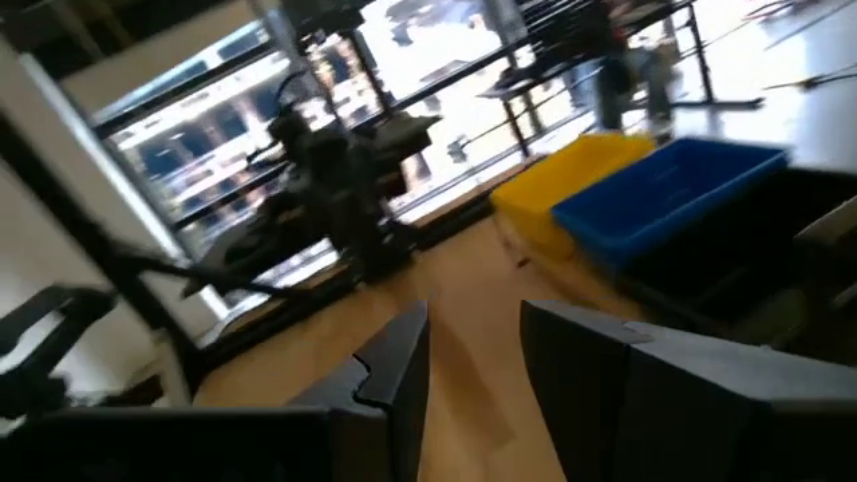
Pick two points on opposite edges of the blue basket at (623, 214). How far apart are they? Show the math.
Actual size: about 15.8 cm
Edge pixels: (579, 241), (739, 145)
Apparent size = sqrt((739 - 579)^2 + (241 - 145)^2) = 187 px
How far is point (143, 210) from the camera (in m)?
3.177
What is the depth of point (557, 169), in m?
0.544
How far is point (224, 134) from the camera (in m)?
3.296
